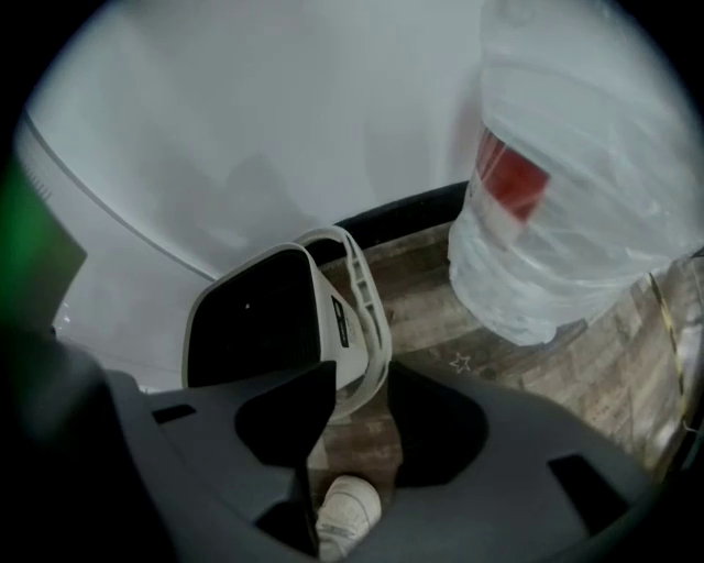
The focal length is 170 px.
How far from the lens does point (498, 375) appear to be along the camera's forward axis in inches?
7.66

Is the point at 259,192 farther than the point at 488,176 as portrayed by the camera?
Yes

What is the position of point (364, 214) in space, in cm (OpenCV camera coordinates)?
(1.4, -12.0, 29.4)

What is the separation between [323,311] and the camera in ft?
0.433

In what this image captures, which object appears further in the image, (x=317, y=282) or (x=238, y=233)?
(x=238, y=233)

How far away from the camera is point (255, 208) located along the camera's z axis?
9.44 inches

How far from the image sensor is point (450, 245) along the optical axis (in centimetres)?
25.4

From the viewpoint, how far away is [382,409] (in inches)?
9.36

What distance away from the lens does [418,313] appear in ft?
0.927

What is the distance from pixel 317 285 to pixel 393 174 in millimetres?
220

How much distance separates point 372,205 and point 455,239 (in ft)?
0.504

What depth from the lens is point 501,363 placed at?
20.0 cm

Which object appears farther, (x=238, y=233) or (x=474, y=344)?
(x=238, y=233)

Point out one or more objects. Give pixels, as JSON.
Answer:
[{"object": "white shoe", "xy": [347, 509]}]

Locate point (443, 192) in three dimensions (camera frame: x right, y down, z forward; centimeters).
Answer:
(16.2, -16.3, 26.8)

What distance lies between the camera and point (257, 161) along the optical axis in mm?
180

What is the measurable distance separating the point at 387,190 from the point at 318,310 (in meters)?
0.236

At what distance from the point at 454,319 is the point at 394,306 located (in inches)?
4.33
